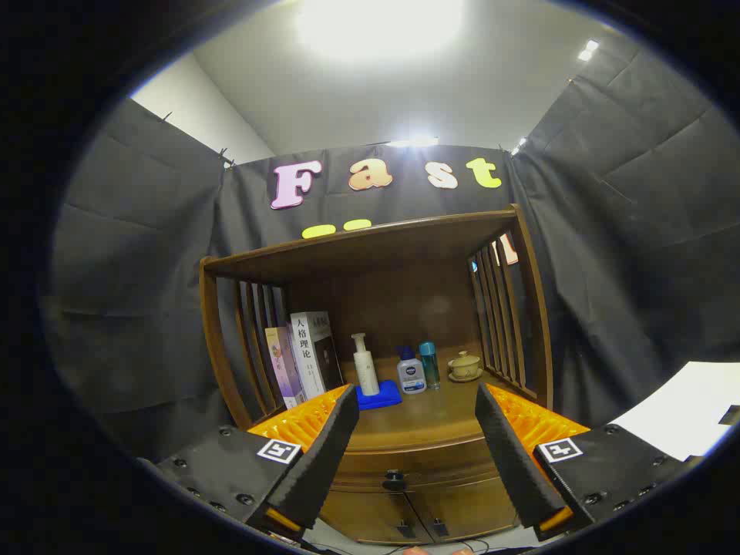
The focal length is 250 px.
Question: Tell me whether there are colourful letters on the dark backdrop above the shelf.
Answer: Yes, there are colourful letters on the dark backdrop.

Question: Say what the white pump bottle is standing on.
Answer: The white pump bottle is standing on a flat blue item on the wooden shelf.

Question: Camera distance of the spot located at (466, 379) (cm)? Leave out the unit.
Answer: 53

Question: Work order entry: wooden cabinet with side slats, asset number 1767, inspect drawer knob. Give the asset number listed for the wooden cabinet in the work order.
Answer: The asset number listed for the wooden cabinet is 1767.

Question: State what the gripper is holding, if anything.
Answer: Nothing; the gripper is empty.

